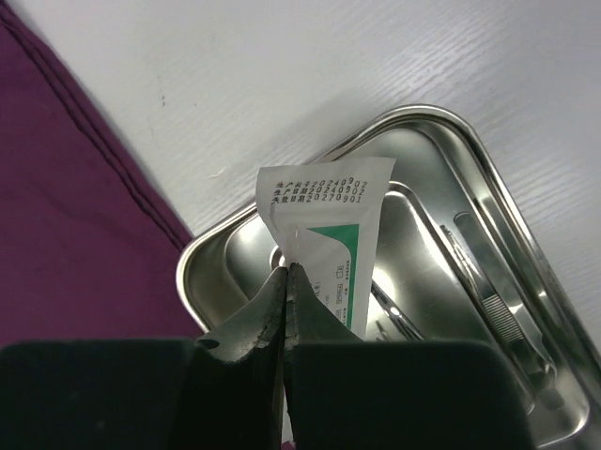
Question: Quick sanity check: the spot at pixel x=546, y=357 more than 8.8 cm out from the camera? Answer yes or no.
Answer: yes

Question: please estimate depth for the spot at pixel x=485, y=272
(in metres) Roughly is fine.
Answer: 0.21 m

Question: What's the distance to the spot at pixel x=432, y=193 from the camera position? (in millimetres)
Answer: 200 mm

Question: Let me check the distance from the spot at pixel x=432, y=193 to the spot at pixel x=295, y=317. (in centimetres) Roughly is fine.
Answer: 14 cm

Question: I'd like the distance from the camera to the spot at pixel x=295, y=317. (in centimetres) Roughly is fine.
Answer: 9 cm

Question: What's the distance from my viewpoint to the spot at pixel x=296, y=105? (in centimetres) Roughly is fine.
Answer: 20 cm

